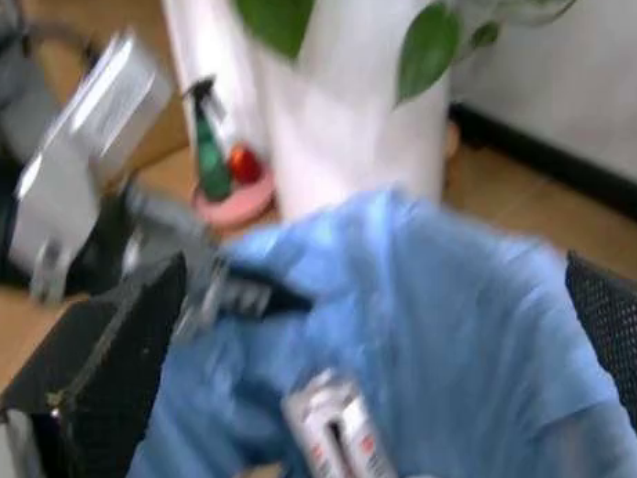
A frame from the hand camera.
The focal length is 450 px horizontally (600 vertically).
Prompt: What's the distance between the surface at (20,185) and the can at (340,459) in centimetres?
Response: 19.0

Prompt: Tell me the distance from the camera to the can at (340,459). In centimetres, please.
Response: 25.8

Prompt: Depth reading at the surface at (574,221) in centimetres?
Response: 86.2

